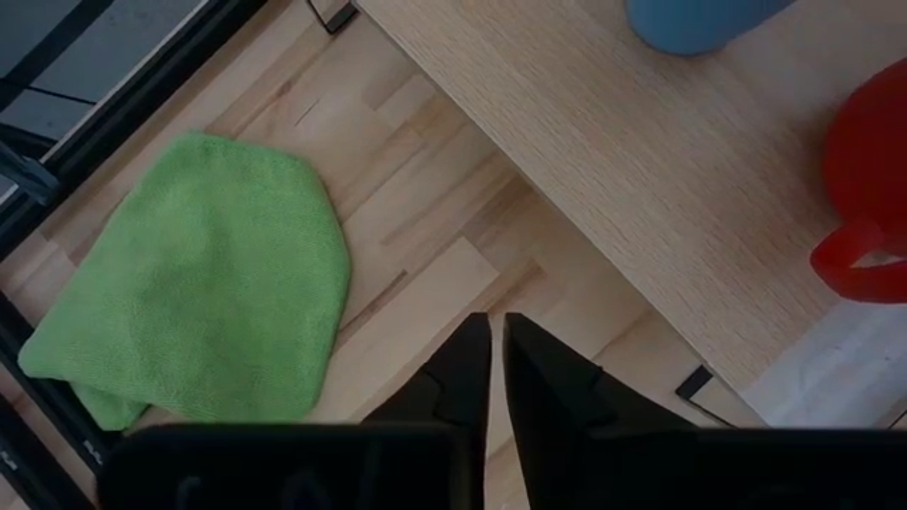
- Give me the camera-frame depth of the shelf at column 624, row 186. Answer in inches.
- 7.9 in
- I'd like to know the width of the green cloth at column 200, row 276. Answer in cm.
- 20.8 cm
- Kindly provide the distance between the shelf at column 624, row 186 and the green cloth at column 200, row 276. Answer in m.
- 0.304 m
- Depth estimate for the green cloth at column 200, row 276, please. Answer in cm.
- 34.2 cm
